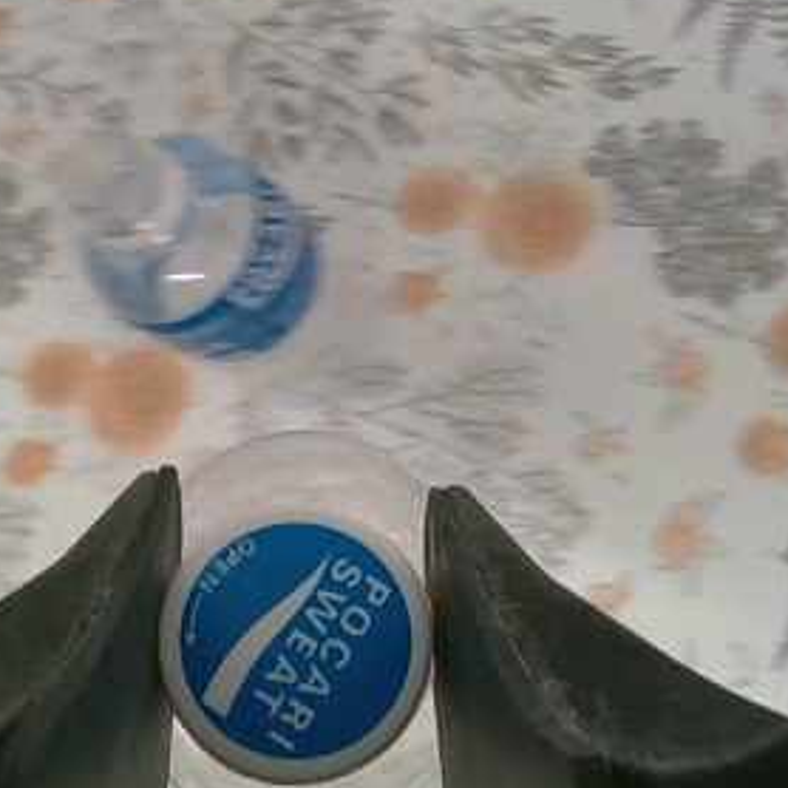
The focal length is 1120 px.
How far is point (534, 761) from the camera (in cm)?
7.4
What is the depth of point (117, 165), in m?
0.302
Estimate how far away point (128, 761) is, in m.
0.098
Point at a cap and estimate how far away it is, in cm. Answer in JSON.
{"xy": [296, 627], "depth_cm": 11.7}
